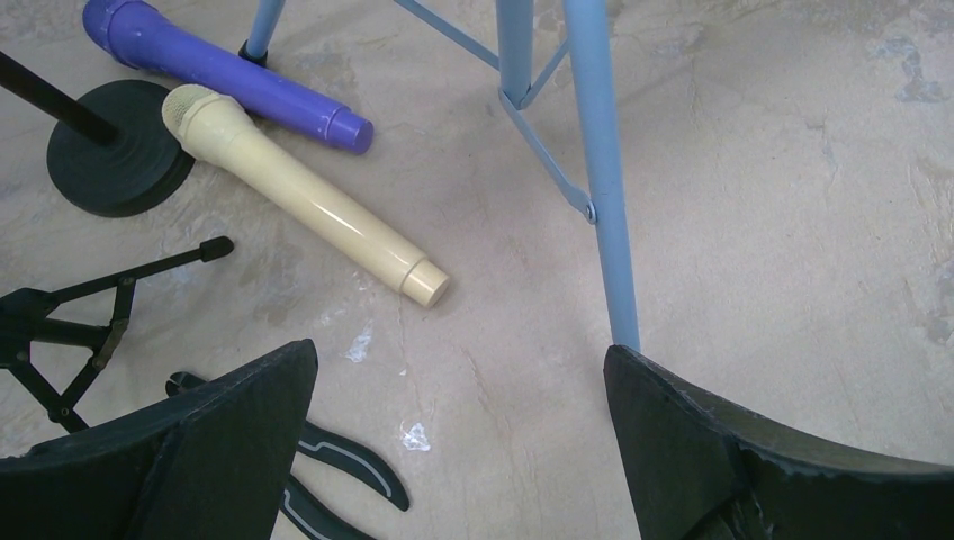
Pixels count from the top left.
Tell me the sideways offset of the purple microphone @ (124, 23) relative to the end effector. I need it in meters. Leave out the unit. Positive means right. -0.254
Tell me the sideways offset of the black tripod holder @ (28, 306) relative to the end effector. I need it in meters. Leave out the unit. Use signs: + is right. -0.235
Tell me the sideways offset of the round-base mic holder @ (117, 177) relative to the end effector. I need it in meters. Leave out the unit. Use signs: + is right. -0.258
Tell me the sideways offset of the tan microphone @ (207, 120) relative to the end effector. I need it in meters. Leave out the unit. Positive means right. -0.179
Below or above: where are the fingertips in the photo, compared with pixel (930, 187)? below
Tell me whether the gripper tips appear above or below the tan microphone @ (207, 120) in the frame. below
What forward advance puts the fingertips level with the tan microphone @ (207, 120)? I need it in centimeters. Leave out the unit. 21.3
